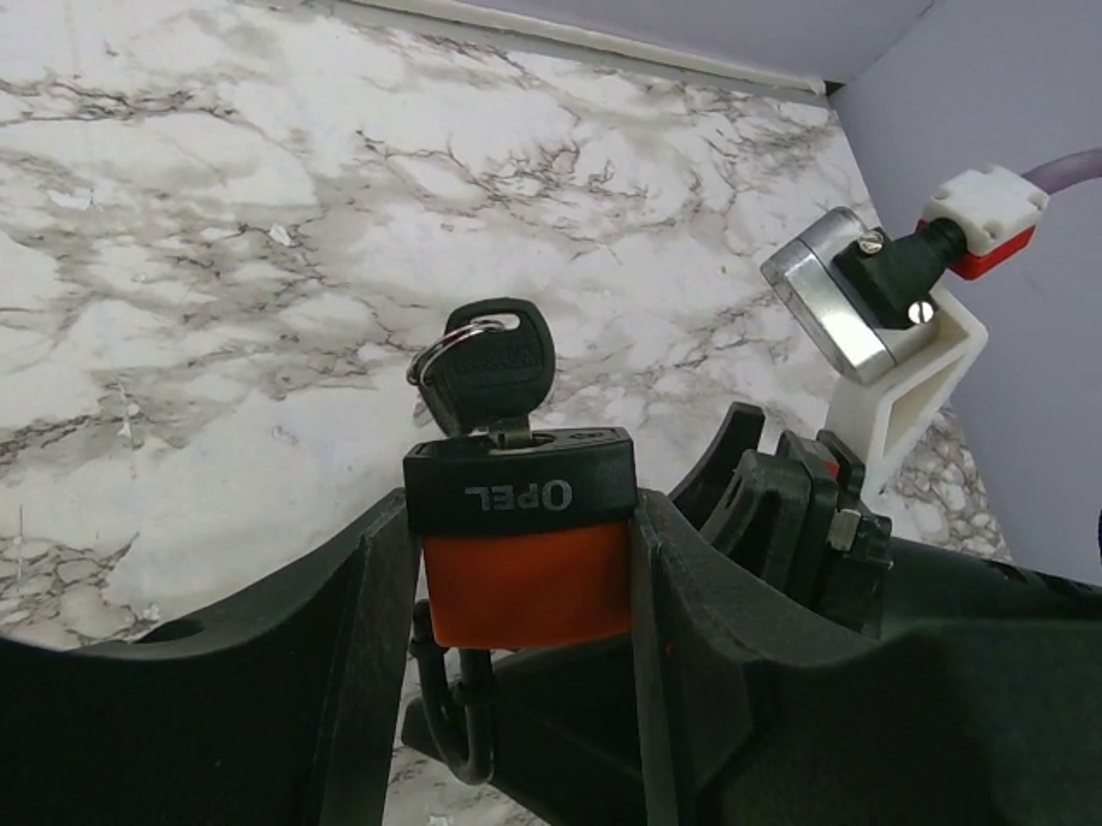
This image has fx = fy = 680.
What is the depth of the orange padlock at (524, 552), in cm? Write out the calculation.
Real span ≈ 4.0 cm
Edge pixels: (518, 449), (531, 646)
Span in the image = √((531 - 518)² + (646 - 449)²) = 197 px
Distance = focal length · real span / span in the image = 680 · 4.0 / 197 = 13.8 cm
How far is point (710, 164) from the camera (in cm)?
51.3
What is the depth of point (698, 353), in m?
0.44
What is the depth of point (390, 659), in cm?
11.0
